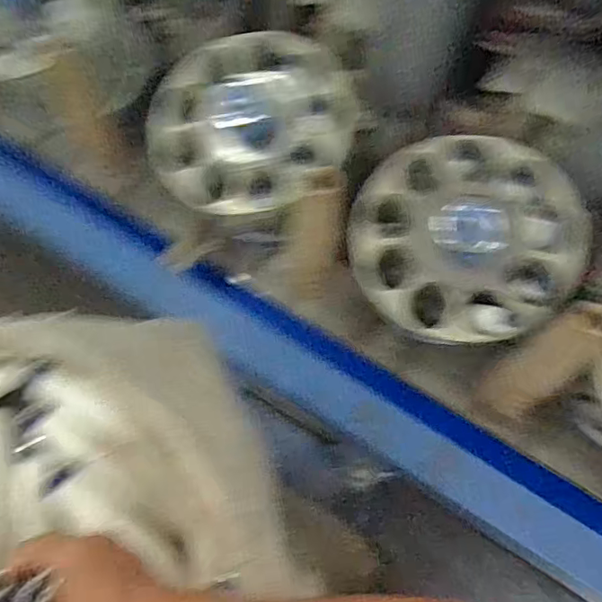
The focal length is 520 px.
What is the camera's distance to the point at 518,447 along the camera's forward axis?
1.076 meters

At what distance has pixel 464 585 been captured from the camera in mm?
1020

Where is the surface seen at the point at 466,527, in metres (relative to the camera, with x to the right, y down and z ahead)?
(0.334, 0.457, 1.039)

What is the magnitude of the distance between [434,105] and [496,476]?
0.721 m

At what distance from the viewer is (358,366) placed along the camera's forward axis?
1144mm

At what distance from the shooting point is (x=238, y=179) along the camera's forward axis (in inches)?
26.60

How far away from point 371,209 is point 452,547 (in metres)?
0.760

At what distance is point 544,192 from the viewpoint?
602mm

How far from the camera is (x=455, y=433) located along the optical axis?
1.084 m

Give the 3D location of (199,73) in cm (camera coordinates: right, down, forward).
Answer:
(-13.6, -30.4, 68.8)

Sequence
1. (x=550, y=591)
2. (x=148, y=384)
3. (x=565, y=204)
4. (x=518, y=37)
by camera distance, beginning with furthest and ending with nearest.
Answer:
(x=550, y=591), (x=518, y=37), (x=565, y=204), (x=148, y=384)

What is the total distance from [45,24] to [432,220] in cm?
59.2

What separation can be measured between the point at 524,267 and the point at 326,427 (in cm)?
62.5

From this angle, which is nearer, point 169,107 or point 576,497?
point 169,107

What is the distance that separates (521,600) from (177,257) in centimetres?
99.7

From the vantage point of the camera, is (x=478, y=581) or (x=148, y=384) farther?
(x=478, y=581)

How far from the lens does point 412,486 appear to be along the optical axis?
1069 mm

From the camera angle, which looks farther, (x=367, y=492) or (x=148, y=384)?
(x=367, y=492)

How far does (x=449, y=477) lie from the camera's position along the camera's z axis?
105.7cm

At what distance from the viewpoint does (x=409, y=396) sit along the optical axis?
3.687ft

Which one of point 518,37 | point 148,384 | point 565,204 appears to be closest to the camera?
point 148,384

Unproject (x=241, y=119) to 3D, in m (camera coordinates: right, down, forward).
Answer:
(-0.075, -0.229, 0.651)

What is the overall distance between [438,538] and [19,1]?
3.816 ft
